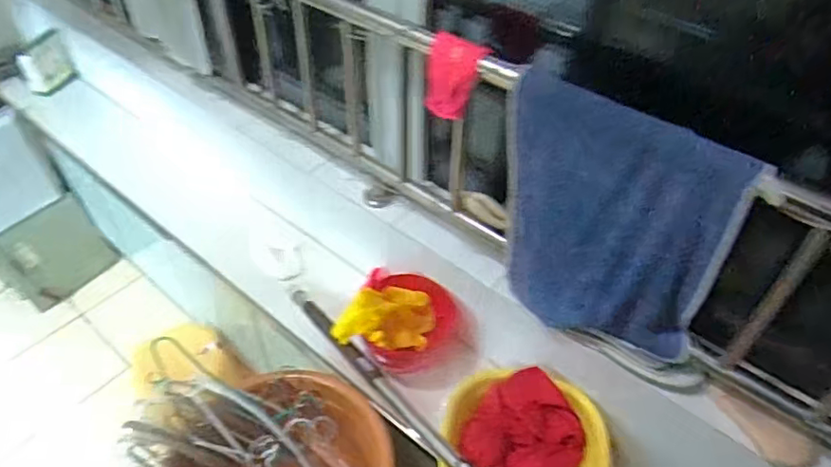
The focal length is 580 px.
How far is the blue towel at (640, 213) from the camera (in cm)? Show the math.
Edges: (509, 101), (752, 202)
Physical size ≈ 37.9 cm
Size in pixels = √((752 - 509)² + (202 - 101)²) = 263 px
Depth = focal length × physical size / size in pixels = 580 × 37.9 / 263 = 83.6 cm
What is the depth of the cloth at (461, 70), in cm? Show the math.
Edges: (464, 38), (432, 114)
Physical size ≈ 12.3 cm
Size in pixels = √((464 - 432)² + (114 - 38)²) = 82 px
Depth = focal length × physical size / size in pixels = 580 × 12.3 / 82 = 87.0 cm
